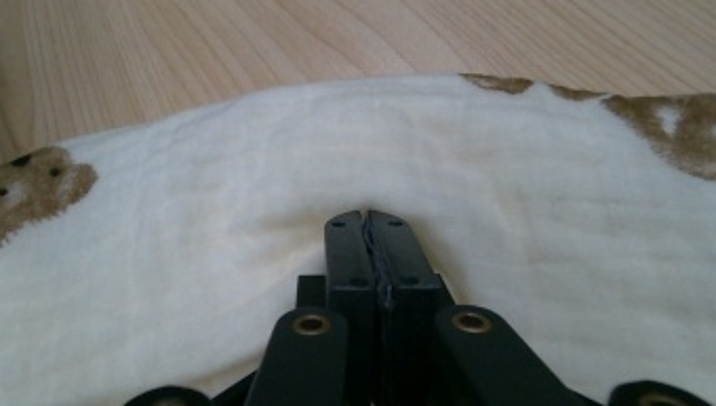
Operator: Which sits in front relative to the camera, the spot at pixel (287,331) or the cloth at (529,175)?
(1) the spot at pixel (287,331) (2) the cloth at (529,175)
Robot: 1
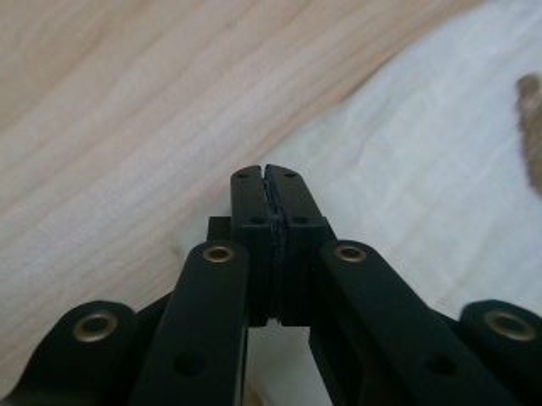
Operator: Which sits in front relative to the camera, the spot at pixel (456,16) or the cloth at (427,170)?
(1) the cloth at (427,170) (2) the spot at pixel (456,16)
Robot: 1
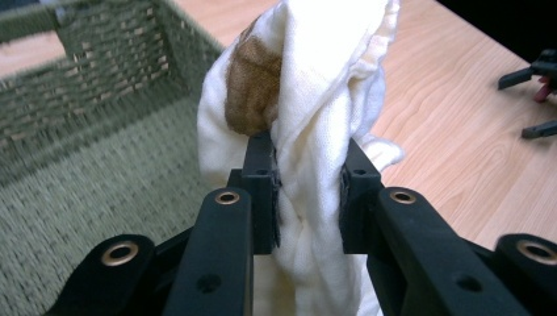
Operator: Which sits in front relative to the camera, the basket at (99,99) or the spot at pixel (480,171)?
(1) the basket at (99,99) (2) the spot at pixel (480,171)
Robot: 1
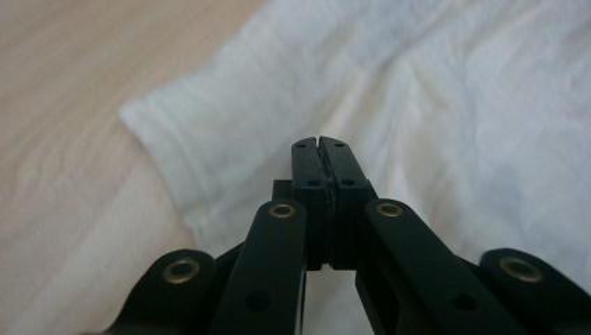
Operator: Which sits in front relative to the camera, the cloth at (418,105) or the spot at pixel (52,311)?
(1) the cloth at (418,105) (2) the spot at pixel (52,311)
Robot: 2
